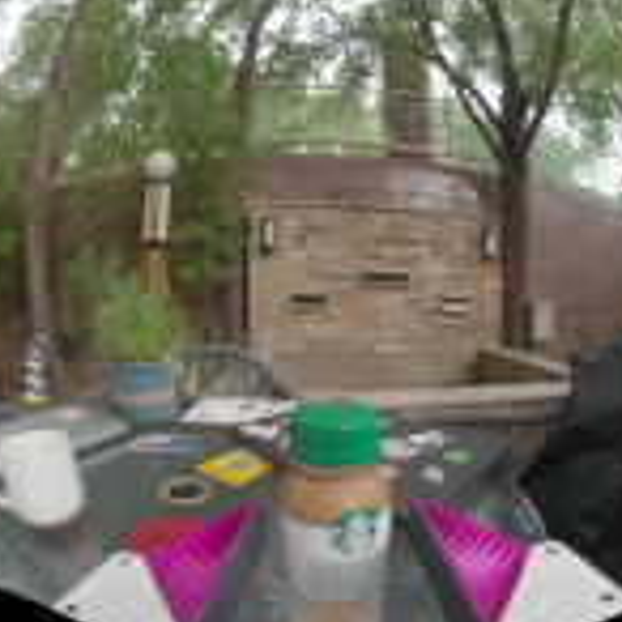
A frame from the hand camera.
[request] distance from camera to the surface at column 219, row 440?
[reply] 54 centimetres.
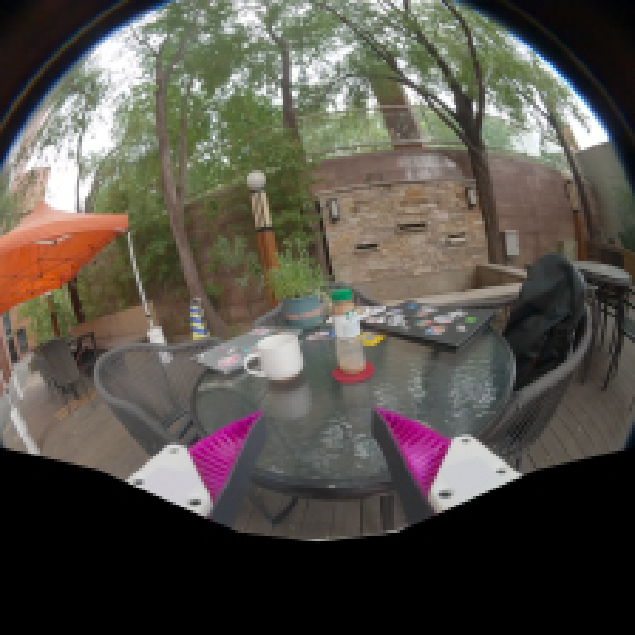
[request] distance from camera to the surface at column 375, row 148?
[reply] 313 centimetres.
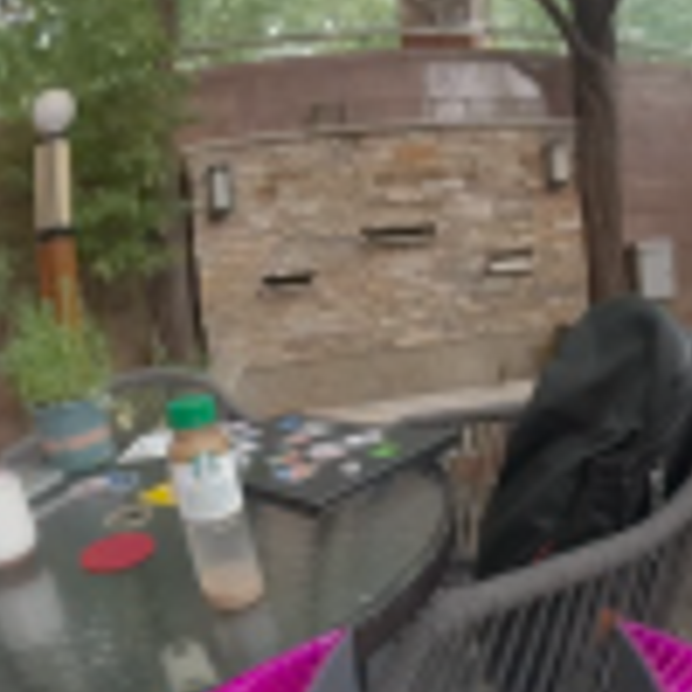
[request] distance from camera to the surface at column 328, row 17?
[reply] 370 centimetres.
